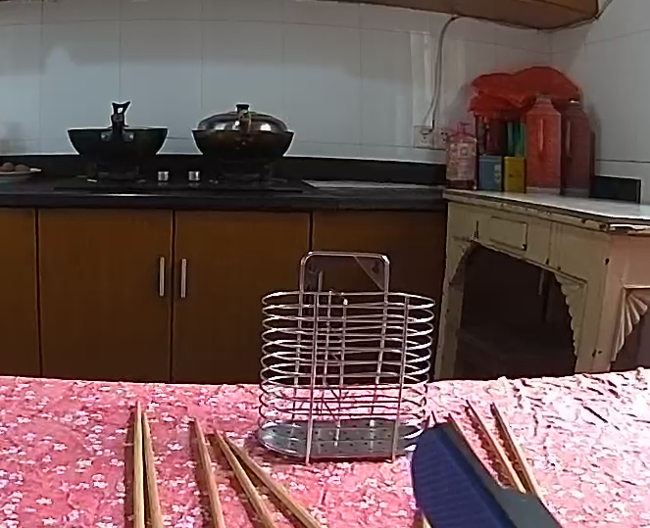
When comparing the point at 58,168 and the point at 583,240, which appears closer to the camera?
the point at 583,240

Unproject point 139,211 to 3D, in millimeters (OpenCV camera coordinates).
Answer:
(-489, -142, 1549)

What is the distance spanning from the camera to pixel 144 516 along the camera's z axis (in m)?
0.37

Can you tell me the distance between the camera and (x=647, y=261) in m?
0.99

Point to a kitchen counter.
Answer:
(68,193)

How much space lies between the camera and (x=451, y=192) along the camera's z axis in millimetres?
1709

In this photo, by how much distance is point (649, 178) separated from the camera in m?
1.84

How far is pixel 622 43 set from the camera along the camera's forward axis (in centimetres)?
190.5

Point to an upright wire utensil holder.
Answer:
(347,369)

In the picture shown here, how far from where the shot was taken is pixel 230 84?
82.60 inches

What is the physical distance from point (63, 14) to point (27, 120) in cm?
42.2

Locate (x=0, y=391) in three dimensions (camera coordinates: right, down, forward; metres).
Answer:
(-0.316, 0.130, 0.529)

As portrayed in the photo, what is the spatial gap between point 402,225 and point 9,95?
144.9 cm

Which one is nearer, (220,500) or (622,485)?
(220,500)

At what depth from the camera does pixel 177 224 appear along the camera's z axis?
158.0cm

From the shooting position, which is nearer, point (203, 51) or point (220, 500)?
point (220, 500)

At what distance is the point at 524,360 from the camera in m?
1.37

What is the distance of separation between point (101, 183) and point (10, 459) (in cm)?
137.7

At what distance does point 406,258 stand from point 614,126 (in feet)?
3.34
